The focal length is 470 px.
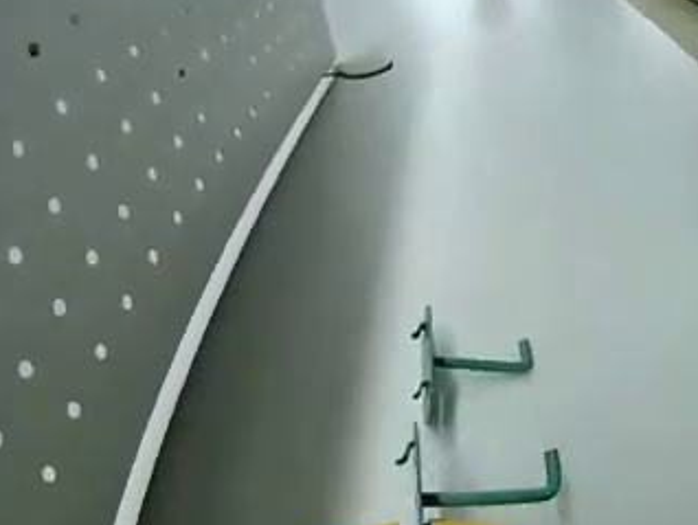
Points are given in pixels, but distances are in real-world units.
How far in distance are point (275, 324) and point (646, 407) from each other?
16.1 centimetres

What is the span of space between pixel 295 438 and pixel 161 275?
9.3 centimetres

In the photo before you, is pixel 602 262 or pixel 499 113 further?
pixel 499 113

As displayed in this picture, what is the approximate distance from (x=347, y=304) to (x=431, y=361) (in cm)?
6.4

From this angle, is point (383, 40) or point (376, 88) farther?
point (383, 40)

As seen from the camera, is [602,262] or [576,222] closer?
[602,262]

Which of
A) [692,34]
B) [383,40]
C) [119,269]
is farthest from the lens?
[692,34]

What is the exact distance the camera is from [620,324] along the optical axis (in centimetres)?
16.3

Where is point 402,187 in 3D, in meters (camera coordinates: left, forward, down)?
(-0.030, 0.262, -0.043)

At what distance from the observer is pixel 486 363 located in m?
0.162

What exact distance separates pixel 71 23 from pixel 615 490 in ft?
0.842

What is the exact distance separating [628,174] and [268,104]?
0.761 feet

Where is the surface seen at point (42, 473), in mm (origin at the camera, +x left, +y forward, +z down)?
(107, 120, 67)

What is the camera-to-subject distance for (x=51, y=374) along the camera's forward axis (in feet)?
0.438

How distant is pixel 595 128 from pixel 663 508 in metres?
0.237

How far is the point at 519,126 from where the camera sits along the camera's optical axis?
11.16 inches

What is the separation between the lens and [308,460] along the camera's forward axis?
159mm

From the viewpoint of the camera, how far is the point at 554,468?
12.8cm

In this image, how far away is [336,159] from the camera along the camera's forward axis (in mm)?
305

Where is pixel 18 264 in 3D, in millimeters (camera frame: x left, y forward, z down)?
(109, 124, -2)

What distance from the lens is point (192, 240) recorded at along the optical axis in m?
0.221

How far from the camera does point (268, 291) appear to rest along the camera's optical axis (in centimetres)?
22.9

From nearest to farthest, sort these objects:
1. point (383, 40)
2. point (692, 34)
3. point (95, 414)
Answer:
point (95, 414) → point (383, 40) → point (692, 34)
